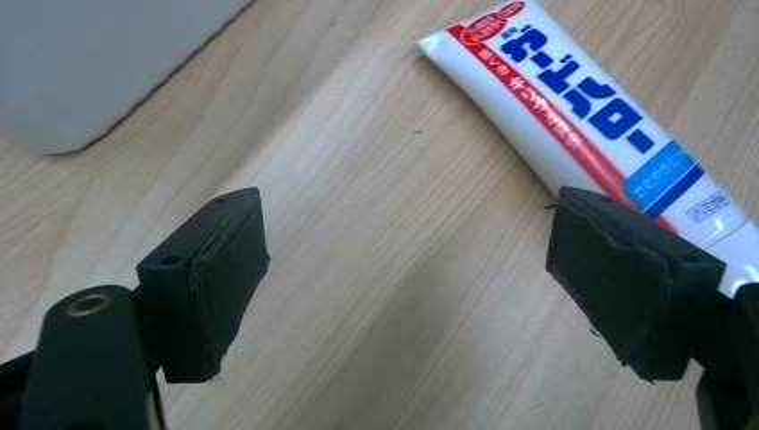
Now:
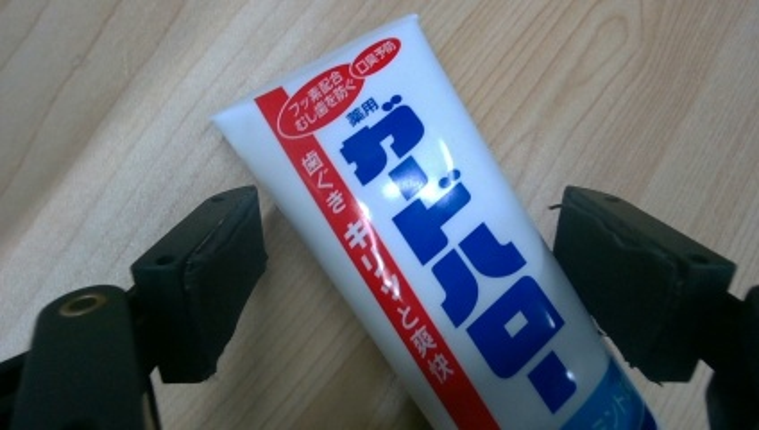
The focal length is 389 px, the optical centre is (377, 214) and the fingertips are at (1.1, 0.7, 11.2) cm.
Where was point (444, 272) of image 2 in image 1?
[571, 97]
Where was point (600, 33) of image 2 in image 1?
[645, 6]
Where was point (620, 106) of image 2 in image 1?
[663, 48]
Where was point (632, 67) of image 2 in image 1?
[669, 26]
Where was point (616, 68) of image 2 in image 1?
[658, 27]
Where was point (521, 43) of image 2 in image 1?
[593, 12]
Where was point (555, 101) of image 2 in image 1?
[618, 44]
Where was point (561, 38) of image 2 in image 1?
[618, 10]
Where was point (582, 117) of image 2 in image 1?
[638, 54]
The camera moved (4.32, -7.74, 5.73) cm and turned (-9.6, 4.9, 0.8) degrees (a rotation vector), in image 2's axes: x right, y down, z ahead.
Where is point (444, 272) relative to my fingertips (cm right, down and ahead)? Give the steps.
Match in image 1: (571, 97)
Lens distortion: small
Without the rotation = (571, 97) rotated by (9.6, -4.9, -0.8) degrees = (540, 25)
Shift in y = 25 - 272 = -247 px
Pixels from centre = 25 - 214 = -189 px
Depth = (focal length * move down - pixels from centre * move ahead) / shift = (389 * (-7.74) - (-189) * 5.73) / (-247) = (-3010.86 - (-1082.97)) / (-247) = -1927.89 / (-247) = 7.8 cm
Right of the camera = (x - centre x) * depth / focal length = (444 - 377) * 7.8 / 389 = 1.3 cm
Down from the camera = (y - centre y) * depth / focal length = (272 - 214) * 7.8 / 389 = 1.2 cm
From the fingertips = (right, down, depth) - fingertips = (1.3, 1.2, 7.8) - (1.1, 0.7, 11.2) = (0.2, 0.5, -3.4) cm
Is that point where the fingertips would close? maybe
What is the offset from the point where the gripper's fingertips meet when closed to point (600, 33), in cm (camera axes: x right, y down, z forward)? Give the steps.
Match in image 1: (645, 6)
Lens distortion: small
Without the rotation = (645, 6) rotated by (9.6, -4.9, -0.8) degrees = (621, -76)
Shift in y = -76 - 33 = -109 px
Pixels from centre = -76 - 214 = -290 px
Depth = (focal length * move down - pixels from centre * move ahead) / shift = (389 * (-7.74) - (-290) * 5.73) / (-109) = (-3010.86 - (-1661.7)) / (-109) = -1349.16 / (-109) = 12.4 cm
Right of the camera = (x - centre x) * depth / focal length = (600 - 377) * 12.4 / 389 = 7.1 cm
Down from the camera = (y - centre y) * depth / focal length = (33 - 214) * 12.4 / 389 = -5.8 cm
From the fingertips = (right, down, depth) - fingertips = (7.1, -5.8, 12.4) - (1.1, 0.7, 11.2) = (6.0, -6.5, 1.2) cm
Is that point where the fingertips would close? no
